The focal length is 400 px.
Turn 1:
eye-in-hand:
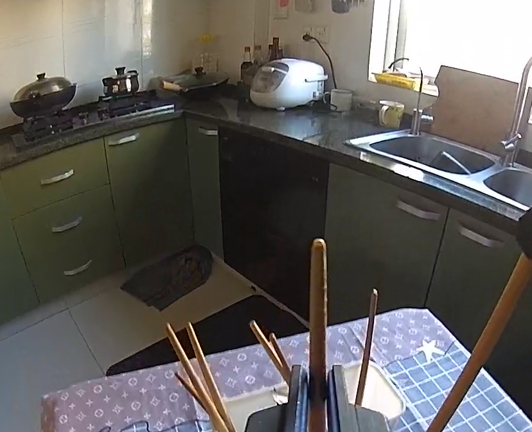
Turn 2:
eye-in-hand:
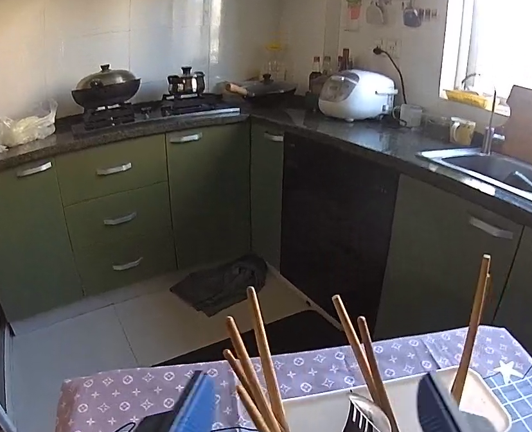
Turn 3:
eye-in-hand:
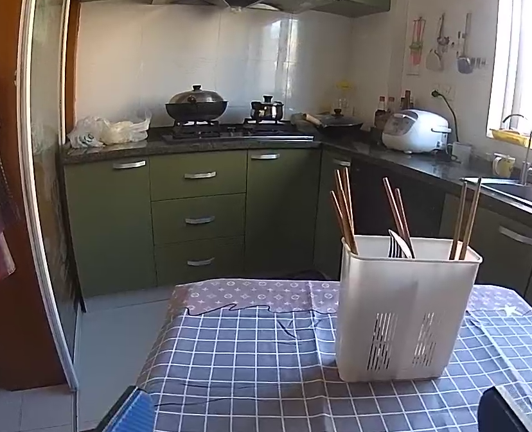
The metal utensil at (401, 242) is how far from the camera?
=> It's 40 cm away.
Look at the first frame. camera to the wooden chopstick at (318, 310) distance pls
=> It's 13 cm away.
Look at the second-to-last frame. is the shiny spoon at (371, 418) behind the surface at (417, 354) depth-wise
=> Nope
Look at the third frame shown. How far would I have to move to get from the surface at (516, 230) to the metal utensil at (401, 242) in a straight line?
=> Just about 79 cm.
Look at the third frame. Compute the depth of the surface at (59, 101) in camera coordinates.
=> The depth is 168 cm.
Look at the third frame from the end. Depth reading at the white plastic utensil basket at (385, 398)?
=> 28 cm from the camera.
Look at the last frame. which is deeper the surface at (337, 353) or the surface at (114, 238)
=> The surface at (114, 238) is deeper.
